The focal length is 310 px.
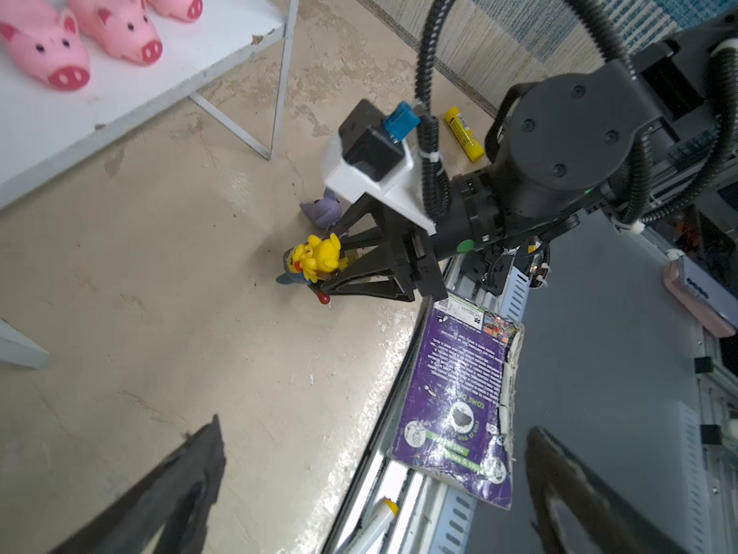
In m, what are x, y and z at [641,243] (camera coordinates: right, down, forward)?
(0.590, -0.069, 0.654)

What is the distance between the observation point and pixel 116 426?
26.1 centimetres

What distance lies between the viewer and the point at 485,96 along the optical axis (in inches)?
25.47

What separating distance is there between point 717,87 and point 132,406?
0.478 m

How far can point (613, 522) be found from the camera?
61 mm

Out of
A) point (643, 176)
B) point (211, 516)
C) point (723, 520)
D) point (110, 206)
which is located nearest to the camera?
point (643, 176)

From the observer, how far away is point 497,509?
349mm

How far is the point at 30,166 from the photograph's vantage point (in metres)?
0.155

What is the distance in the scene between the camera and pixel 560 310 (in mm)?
496

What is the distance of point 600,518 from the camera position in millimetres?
64

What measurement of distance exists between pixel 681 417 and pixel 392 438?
1.743ft

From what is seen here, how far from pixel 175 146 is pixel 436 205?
31.9 cm

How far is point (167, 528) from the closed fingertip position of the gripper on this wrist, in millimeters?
54

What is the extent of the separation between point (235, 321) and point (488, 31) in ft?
2.111

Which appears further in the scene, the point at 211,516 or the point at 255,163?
the point at 255,163

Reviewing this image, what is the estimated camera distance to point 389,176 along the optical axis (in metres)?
0.188

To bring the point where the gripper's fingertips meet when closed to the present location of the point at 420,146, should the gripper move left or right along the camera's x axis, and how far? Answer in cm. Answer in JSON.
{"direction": "right", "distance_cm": 3.0}

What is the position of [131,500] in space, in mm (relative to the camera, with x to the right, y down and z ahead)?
(-51, 45, 69)

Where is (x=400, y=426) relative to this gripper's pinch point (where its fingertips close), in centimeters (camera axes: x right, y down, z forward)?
(3.2, 9.7, 23.1)

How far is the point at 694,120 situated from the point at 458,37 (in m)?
0.533

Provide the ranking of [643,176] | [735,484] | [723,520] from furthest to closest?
1. [735,484]
2. [723,520]
3. [643,176]

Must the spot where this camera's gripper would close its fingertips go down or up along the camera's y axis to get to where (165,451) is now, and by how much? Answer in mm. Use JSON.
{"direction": "down", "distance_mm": 88}

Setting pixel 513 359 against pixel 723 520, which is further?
pixel 723 520

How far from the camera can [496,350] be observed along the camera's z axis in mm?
386

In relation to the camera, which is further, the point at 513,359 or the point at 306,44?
the point at 306,44

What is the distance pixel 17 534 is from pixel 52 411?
0.074 meters

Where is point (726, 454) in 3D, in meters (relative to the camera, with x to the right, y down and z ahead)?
(0.583, 0.269, 0.501)
